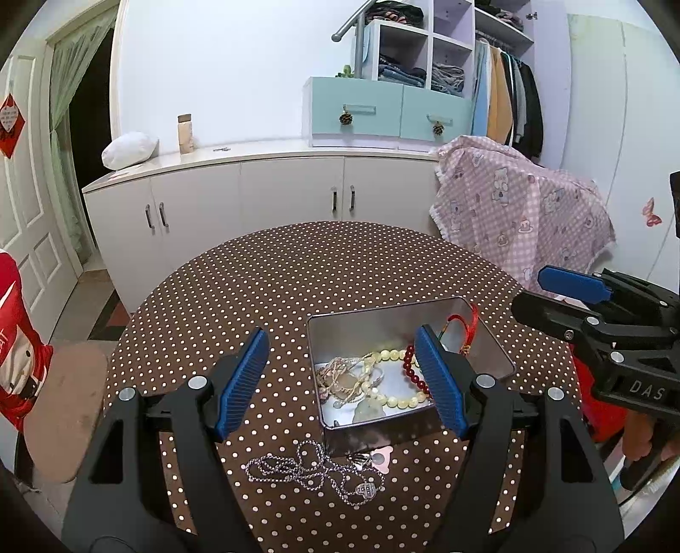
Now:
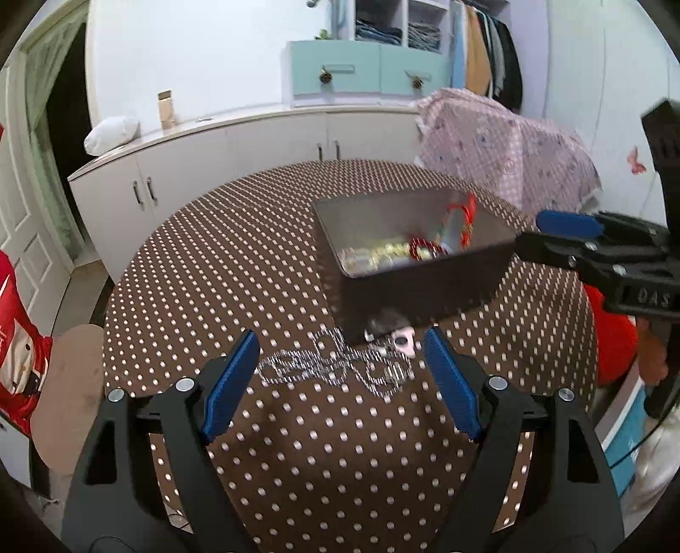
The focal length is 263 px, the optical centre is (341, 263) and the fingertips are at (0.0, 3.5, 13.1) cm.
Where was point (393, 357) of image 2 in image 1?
[368, 473]
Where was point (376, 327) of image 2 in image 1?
[357, 443]
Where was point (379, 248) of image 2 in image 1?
[374, 354]
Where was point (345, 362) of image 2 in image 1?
[323, 472]
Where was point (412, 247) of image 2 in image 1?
[407, 355]
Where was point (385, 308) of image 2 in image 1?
[367, 428]
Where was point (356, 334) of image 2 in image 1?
[337, 447]
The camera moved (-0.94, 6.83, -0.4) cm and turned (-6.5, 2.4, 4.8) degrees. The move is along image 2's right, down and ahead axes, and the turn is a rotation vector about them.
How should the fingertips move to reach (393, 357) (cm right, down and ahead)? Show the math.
Match in image 1: (368, 473)
Lens distortion: too large to triangulate
Estimated depth ≈ 16.5 cm
Right of the camera ≈ 3.5 cm
Down from the camera ≈ 6.3 cm
From the fingertips = (right, down, depth) - fingertips = (3.5, 6.3, 16.5) - (0.0, 3.5, 13.1) = (3.5, 2.8, 3.4) cm
Between the fingers? no
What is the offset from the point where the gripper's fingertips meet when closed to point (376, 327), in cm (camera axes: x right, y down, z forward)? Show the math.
Match in image 1: (357, 443)
Lens distortion: too large to triangulate
Estimated depth ≈ 16.7 cm
Right of the camera = (x - centre x) · depth / focal length = (376 - 341) · 16.7 / 263 = 2.2 cm
Down from the camera = (y - centre y) · depth / focal length = (327 - 263) · 16.7 / 263 = 4.1 cm
From the fingertips = (right, down, depth) - fingertips = (2.2, 4.1, 16.7) - (0.0, 3.5, 13.1) = (2.2, 0.6, 3.6) cm
Between the fingers? no
